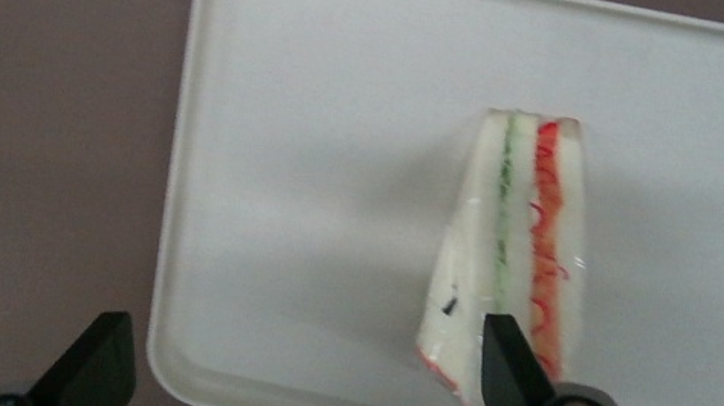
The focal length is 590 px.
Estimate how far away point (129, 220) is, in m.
0.339
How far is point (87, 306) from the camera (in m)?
0.350
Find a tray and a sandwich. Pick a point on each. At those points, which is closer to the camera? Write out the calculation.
Tray: pixel (307, 153), depth ≈ 32.2 cm
Sandwich: pixel (513, 248), depth ≈ 27.4 cm
Comparison: 27.4 < 32.2
Answer: sandwich
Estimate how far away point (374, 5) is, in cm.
30.7
